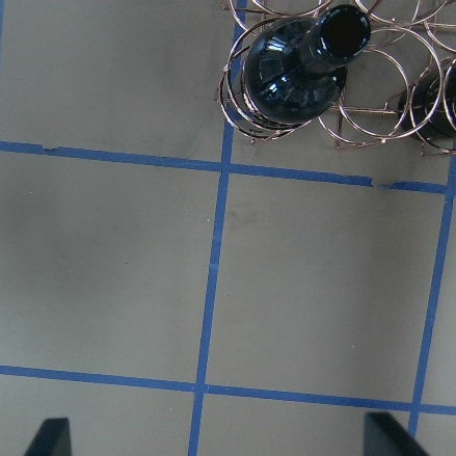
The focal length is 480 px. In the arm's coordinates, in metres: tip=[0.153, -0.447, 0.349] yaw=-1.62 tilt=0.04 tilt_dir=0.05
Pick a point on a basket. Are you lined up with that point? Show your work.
Basket: at (382, 98)
Spot straight below the gripper: (191, 286)
Gap right in the picture ≈ 0.199 m
Gap up in the picture ≈ 0.192 m
Picture right, in the arm's axes = (cos(yaw), sin(yaw)) = (cos(-1.62), sin(-1.62)) = (-0.049, -0.999)
Picture up, in the arm's axes = (-sin(yaw), cos(yaw)) = (0.999, -0.049)
Move = gap right · picture right + gap up · picture up = 0.199 · (-0.049, -0.999) + 0.192 · (0.999, -0.049) = (0.182, -0.208) m
Goal = tip + move = (0.153, -0.447) + (0.182, -0.208) = (0.335, -0.655) m
Length of the move = √(0.182² + (-0.208)²) = 0.276 m
Lined up (within 0.02 m)? 0.276 ≥ 0.02, so no
